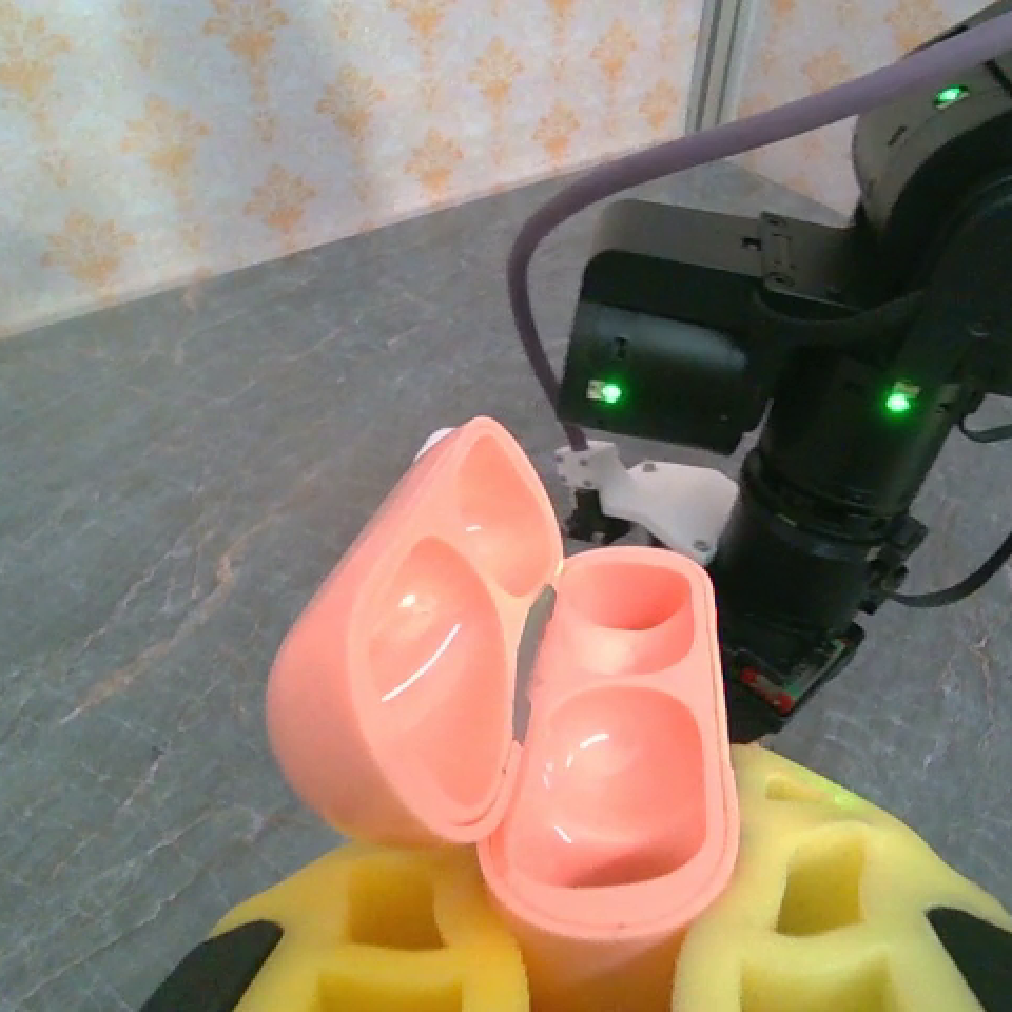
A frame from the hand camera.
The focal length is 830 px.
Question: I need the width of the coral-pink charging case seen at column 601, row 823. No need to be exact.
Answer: about 4 cm

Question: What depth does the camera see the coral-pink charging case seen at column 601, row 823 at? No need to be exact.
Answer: about 8 cm

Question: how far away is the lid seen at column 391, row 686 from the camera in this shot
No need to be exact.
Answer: about 7 cm

